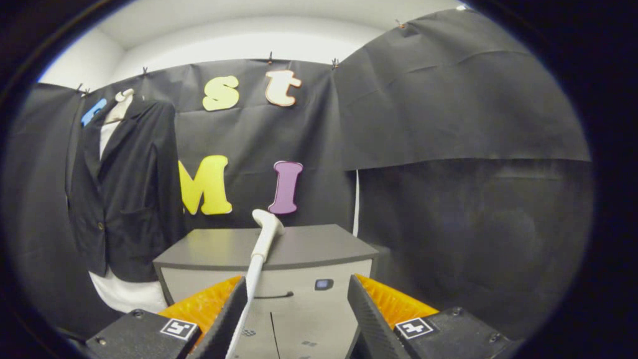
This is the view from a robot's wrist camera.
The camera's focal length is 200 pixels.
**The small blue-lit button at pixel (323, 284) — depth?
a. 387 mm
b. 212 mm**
a

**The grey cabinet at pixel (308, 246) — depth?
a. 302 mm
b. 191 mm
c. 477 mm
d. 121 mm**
c

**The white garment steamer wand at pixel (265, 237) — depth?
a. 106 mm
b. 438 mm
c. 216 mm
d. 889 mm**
b

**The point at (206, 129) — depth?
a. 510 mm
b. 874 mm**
b

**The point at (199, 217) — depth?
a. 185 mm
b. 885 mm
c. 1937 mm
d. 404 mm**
b

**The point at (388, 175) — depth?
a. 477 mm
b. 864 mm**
b

